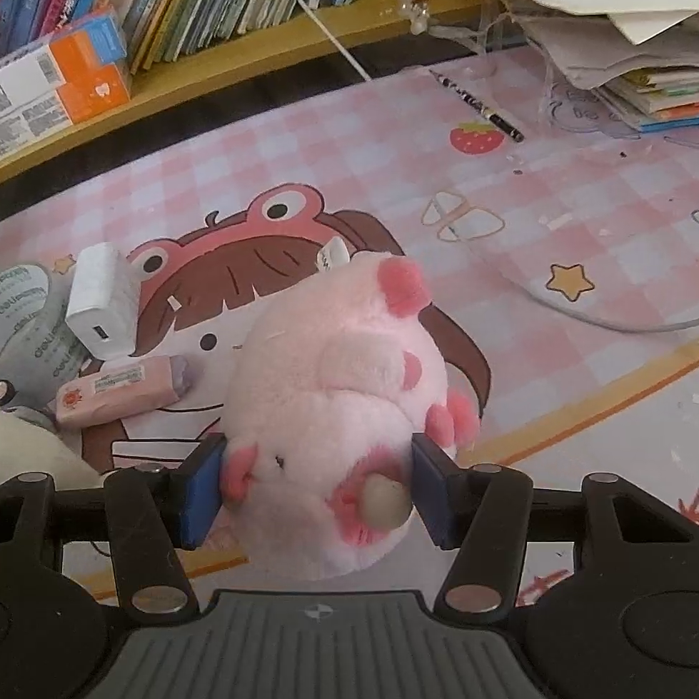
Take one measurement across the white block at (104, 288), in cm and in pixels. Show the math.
Physical size ≈ 6.6 cm
Edge pixels: (98, 358), (109, 243)
Apparent size = √((109 − 98)² + (358 − 243)²) = 116 px
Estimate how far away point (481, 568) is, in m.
0.063
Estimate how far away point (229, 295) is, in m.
0.304
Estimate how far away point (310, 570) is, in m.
0.125
